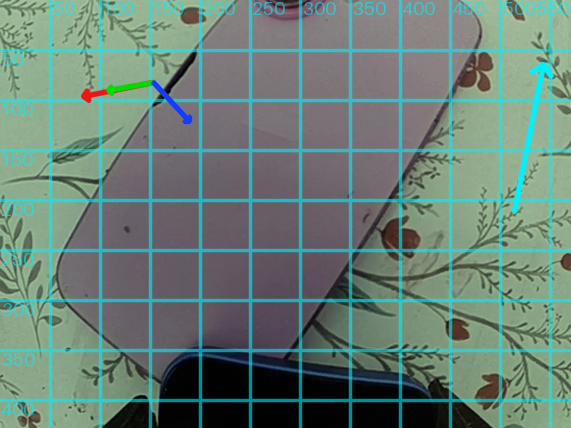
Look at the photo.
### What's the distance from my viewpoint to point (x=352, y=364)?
3.8 inches.

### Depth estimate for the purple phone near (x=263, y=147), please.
3.8 inches.

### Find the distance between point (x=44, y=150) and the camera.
4.3 inches.

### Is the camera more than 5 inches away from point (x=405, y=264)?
No.

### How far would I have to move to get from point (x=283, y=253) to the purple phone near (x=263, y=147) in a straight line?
1.1 inches.

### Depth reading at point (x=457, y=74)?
3.8 inches.

